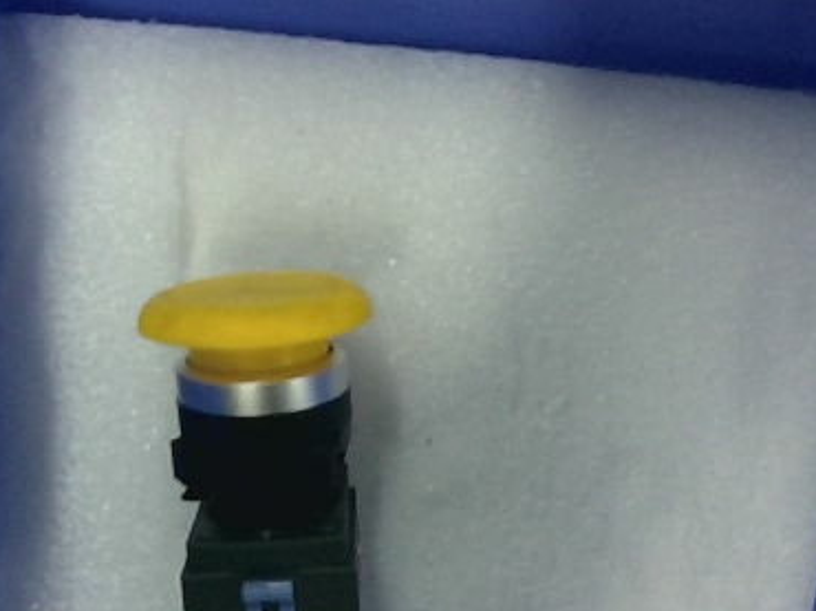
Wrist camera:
(1) So how far away from us is the white foam in this picture?
Solution: About 19.5cm.
(2) How long is the yellow button?
Solution: About 3.6cm.
(3) Calculate the distance from the white foam at (616, 268) to the yellow button at (248, 327).
Solution: About 7.8cm.
